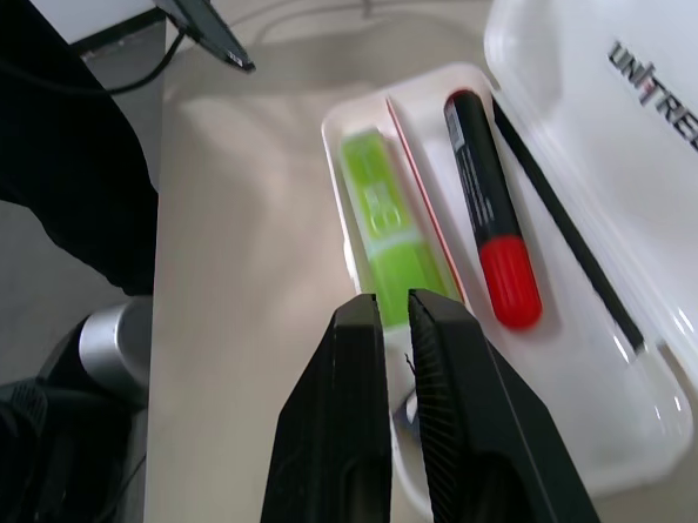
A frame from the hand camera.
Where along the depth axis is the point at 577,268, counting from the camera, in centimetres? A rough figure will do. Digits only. 16
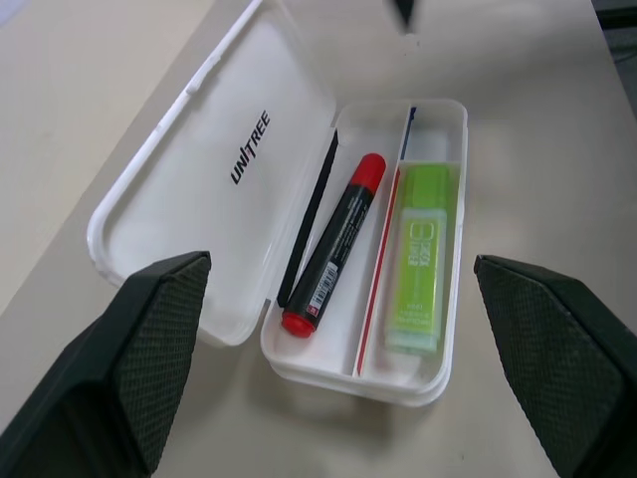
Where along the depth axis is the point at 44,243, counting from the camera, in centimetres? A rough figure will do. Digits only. 30
